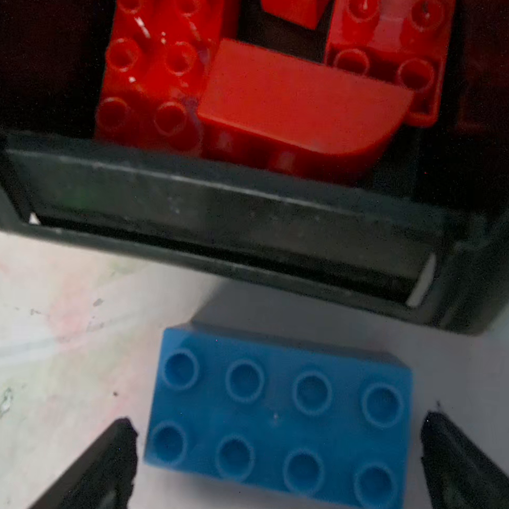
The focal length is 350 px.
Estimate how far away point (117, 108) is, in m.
0.095
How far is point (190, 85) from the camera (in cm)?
9.6
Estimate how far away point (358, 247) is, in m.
0.072
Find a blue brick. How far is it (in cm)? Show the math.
Pixel: (319, 441)
Endpoints: (154, 397), (408, 438)
Size in pixels = √((408 - 154)² + (438 - 397)²) = 257 px
Actual size ≈ 6.4 cm
Depth = focal length × actual size / size in pixels = 350 × 6.4 / 257 = 8.7 cm
